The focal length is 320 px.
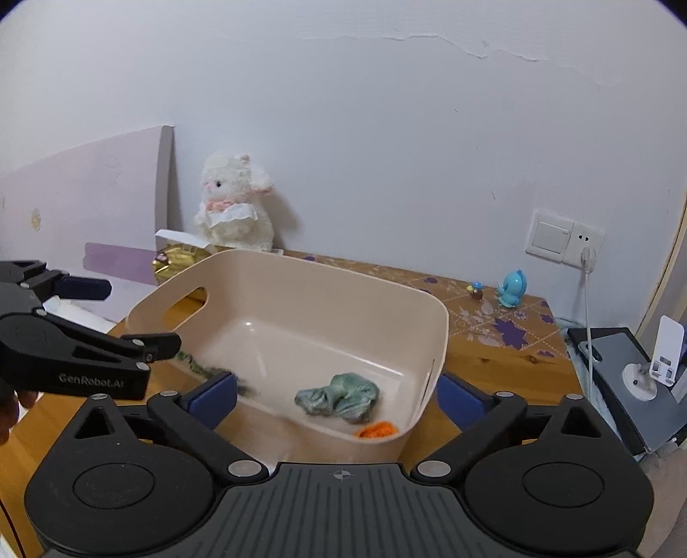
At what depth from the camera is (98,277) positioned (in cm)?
73.8

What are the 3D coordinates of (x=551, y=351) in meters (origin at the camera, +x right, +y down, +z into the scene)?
(0.337, 0.080, 0.433)

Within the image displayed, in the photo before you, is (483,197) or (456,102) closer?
(456,102)

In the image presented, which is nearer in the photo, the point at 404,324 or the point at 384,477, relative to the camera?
the point at 384,477

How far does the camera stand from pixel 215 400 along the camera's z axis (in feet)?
0.347

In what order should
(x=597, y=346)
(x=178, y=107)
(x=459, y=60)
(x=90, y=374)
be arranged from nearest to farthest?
(x=90, y=374)
(x=459, y=60)
(x=597, y=346)
(x=178, y=107)

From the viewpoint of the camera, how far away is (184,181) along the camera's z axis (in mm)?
651

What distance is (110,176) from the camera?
61.3cm

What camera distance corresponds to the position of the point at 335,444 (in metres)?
0.190

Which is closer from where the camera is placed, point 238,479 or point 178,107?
point 238,479

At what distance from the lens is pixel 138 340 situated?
0.508ft

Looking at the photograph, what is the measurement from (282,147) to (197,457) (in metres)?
0.609

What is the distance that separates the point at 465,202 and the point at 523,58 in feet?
0.995

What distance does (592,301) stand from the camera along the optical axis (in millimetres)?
547

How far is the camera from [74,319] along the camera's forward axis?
0.788 meters

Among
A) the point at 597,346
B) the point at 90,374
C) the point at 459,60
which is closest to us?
the point at 90,374

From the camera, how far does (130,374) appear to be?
12.2cm

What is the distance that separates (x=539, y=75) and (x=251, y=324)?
63.2 centimetres

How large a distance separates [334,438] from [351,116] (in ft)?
1.711

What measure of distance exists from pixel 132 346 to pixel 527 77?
634 millimetres

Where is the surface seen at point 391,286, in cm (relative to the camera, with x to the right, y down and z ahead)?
(5.3, -1.7, 34.6)

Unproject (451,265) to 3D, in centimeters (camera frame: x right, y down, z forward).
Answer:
(21.5, -7.2, 60.5)

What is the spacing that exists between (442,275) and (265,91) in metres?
0.505
